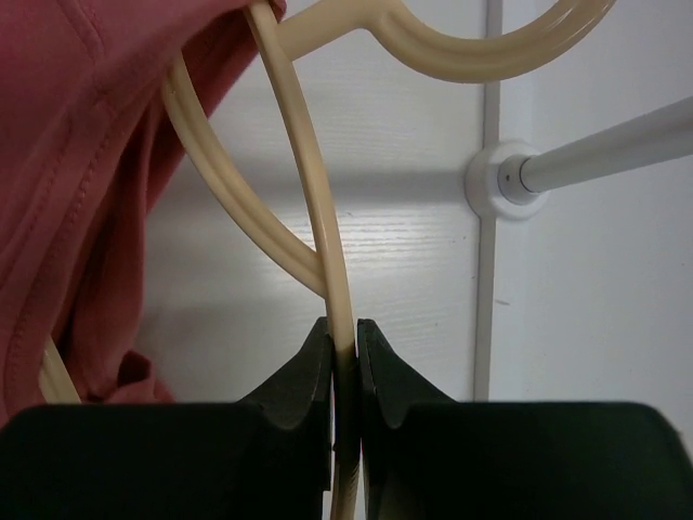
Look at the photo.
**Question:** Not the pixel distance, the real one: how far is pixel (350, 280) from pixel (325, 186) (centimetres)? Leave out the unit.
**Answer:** 18.9

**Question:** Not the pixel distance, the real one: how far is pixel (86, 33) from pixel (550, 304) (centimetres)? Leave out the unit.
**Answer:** 34.0

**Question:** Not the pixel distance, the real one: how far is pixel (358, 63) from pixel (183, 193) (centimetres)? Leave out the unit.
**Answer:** 15.1

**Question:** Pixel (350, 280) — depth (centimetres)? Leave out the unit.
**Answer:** 29.9

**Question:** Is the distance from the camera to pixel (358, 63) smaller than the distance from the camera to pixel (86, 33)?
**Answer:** No

